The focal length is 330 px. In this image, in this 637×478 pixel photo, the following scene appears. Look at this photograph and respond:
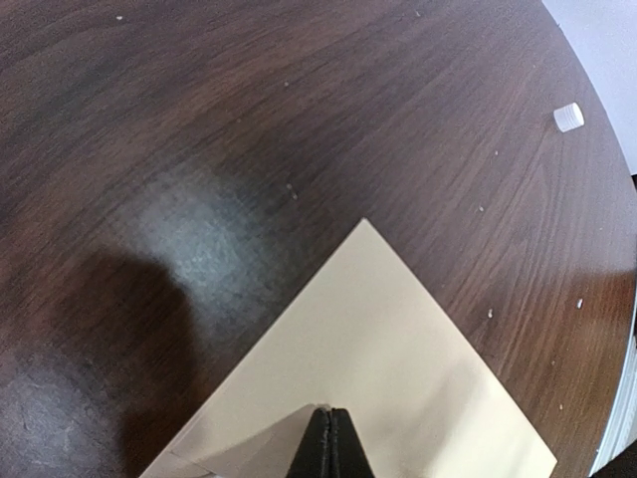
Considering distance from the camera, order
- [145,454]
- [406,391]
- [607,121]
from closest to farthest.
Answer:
[145,454]
[406,391]
[607,121]

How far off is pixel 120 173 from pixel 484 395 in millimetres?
165

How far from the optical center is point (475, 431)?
127 millimetres

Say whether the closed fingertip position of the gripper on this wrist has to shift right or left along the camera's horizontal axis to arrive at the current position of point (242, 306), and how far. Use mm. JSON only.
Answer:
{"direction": "left", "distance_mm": 25}

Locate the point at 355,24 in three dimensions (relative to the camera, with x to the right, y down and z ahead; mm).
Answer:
(13, -101, 128)

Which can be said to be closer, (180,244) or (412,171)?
(180,244)

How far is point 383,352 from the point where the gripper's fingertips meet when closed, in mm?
31

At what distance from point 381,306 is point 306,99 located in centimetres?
7.7

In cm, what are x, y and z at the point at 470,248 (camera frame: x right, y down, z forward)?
(6.3, 0.0, 13.9)

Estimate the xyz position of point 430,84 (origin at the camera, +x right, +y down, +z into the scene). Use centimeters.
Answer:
(5.0, -8.0, 14.4)

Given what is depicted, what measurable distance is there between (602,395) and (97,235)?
379mm

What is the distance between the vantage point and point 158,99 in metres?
0.087

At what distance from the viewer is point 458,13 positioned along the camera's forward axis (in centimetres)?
17.5

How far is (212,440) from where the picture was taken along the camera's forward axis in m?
0.081

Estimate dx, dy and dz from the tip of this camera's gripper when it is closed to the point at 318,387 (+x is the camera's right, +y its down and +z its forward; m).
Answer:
(-0.004, -0.010, 0.005)

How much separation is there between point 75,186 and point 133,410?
0.207 feet

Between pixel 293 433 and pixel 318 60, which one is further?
pixel 318 60

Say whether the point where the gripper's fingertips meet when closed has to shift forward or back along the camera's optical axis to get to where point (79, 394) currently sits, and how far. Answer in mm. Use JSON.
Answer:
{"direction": "back", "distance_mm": 26}

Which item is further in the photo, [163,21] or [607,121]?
[607,121]

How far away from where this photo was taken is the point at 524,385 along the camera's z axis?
15.1 centimetres

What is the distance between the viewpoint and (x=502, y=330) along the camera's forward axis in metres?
0.145

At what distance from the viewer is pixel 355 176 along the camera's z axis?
115 millimetres

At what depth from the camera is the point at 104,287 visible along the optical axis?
0.075 meters

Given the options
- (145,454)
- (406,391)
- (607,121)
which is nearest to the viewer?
(145,454)

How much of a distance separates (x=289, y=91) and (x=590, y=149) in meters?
0.328

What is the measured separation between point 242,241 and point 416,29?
146 mm

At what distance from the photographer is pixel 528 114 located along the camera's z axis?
19.3 centimetres
